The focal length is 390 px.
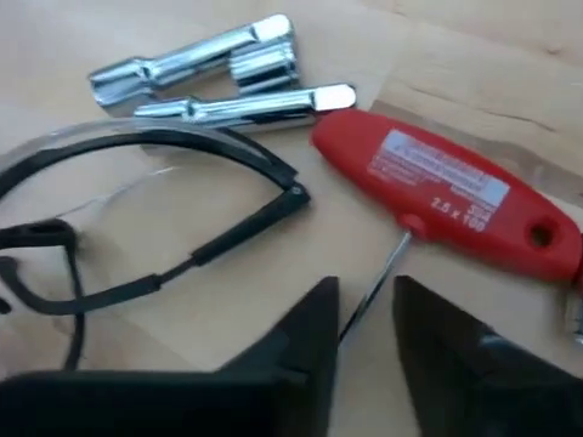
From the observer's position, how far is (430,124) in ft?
0.306

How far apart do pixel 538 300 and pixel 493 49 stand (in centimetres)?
6.2

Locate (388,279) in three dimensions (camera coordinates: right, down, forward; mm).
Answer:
(22, 14, 87)

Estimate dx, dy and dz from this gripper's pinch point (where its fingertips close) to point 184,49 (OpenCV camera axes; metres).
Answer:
(-0.050, -0.064, 0.000)

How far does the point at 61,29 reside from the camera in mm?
127

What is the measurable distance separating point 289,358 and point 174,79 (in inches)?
3.26

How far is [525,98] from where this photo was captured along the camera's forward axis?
0.293 feet

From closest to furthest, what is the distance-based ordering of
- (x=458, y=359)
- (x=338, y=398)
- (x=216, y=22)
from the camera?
(x=458, y=359) < (x=338, y=398) < (x=216, y=22)

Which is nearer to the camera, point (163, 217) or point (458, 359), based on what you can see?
point (458, 359)

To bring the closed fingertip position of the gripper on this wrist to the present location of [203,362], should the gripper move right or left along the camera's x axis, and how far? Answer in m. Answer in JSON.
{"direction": "left", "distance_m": 0.041}

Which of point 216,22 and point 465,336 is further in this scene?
point 216,22

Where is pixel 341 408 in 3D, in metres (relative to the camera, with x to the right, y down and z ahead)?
(0.011, 0.040, 0.082)

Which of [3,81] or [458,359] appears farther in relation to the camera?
[3,81]

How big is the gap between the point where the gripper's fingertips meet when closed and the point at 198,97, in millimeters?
69

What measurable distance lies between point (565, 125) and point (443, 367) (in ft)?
0.209

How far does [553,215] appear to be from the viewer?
0.076 metres

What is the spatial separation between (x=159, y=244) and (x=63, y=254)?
0.025 metres

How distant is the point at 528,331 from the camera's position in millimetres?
77

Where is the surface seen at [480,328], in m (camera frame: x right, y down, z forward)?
(0.035, 0.020, 0.069)

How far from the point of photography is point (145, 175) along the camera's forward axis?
10.1cm

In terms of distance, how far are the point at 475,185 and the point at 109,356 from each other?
8.9 centimetres

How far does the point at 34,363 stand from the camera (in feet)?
0.309

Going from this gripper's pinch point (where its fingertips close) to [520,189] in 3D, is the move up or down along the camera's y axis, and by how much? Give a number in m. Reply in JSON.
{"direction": "up", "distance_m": 0.025}

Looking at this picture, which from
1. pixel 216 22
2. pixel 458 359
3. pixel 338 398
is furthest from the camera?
pixel 216 22

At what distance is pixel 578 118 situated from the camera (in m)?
0.085

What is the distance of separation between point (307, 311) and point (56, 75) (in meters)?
0.104

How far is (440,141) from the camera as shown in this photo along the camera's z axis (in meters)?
0.085
